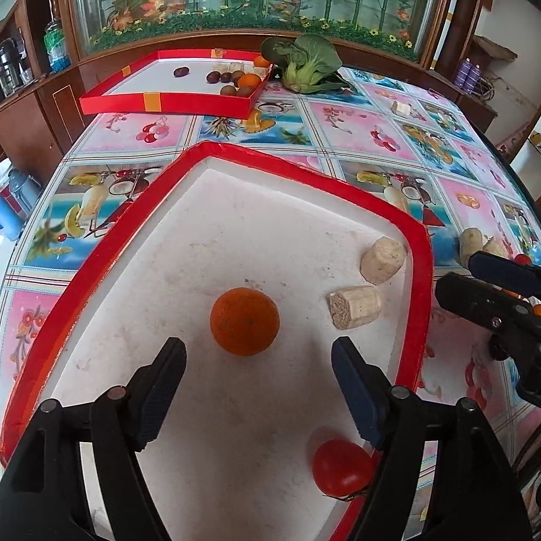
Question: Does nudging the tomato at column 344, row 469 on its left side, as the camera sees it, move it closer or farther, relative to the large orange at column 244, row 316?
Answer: farther

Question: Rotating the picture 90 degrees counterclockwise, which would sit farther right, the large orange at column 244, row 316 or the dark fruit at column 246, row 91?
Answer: the large orange

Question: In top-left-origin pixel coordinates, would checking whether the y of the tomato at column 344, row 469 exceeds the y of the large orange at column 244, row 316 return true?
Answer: yes

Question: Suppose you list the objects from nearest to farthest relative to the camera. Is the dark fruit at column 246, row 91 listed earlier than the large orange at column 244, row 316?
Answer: no

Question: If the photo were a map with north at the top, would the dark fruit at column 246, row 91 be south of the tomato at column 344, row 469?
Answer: no

